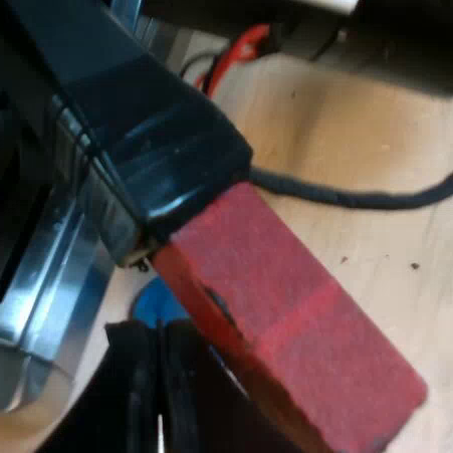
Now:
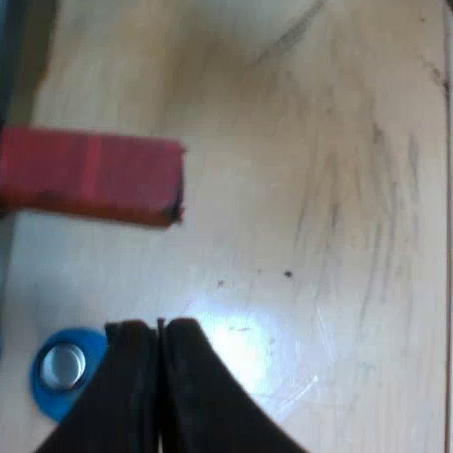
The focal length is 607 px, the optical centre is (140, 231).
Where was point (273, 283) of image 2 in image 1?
[398, 271]
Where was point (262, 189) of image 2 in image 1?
[394, 174]
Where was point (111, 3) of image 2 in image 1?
out of view
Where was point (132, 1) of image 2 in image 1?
out of view
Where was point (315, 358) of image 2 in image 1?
[436, 356]
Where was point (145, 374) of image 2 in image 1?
on the gripper
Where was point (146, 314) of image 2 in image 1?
hidden
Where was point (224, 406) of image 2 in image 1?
on the gripper
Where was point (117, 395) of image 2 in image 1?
on the gripper
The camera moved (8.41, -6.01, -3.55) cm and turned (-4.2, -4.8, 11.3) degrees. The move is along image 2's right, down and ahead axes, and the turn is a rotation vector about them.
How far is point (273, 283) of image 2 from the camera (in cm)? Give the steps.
Same point in image 1: (398, 271)
Lens distortion: small
Without the rotation = (398, 271) rotated by (4.2, 4.8, -11.3) degrees = (459, 169)
Parallax in x = 459 − 273 = 186 px
Pixels from centre = 459 − 140 = 319 px
Depth = (focal length × move right − pixels from centre × move ahead) / parallax = (607 × 8.41 − 319 × (-3.55)) / 186 = (5104.87 − (-1132.45)) / 186 = 6237.32 / 186 = 33.5 cm
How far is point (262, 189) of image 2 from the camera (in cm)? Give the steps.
Same point in image 1: (394, 174)
Lens distortion: small
Without the rotation = (394, 174) rotated by (4.2, 4.8, -11.3) degrees = (438, 69)
Parallax in x = 438 − 262 = 176 px
Pixels from centre = 438 − 140 = 298 px
Depth = (focal length × move right − pixels from centre × move ahead) / parallax = (607 × 8.41 − 298 × (-3.55)) / 176 = (5104.87 − (-1057.9)) / 176 = 6162.77 / 176 = 35.0 cm
